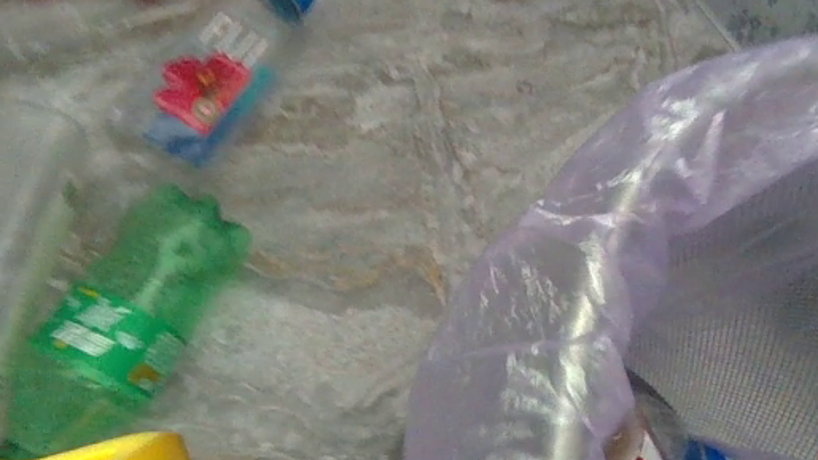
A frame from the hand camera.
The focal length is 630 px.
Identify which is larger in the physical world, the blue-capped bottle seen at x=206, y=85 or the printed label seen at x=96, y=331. the blue-capped bottle
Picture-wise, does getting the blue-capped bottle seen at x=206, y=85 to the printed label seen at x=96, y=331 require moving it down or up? down
